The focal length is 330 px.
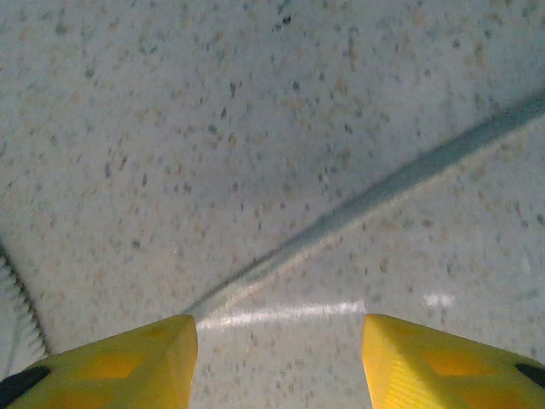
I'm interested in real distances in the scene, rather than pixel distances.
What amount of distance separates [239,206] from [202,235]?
2.0cm

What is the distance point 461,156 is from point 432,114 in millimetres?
17

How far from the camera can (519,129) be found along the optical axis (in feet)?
0.338

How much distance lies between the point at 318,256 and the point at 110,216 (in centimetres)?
8.7

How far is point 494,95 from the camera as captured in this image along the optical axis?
4.00 inches

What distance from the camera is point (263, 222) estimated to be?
127mm

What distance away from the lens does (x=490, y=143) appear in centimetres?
10.5

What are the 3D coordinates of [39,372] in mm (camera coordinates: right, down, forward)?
(-45, 31, 63)

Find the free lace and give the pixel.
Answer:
[366,198]

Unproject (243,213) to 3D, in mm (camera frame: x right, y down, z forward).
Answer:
(-11, 2, 127)

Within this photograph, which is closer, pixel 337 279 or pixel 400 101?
pixel 400 101

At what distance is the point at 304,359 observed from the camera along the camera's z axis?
0.140 metres

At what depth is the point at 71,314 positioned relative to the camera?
0.514 feet

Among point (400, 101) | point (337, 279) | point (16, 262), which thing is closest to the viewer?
point (400, 101)

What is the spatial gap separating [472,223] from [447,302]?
3.1cm

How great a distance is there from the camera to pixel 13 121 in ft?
0.438

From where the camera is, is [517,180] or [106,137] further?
[106,137]

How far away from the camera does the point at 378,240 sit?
0.396 feet
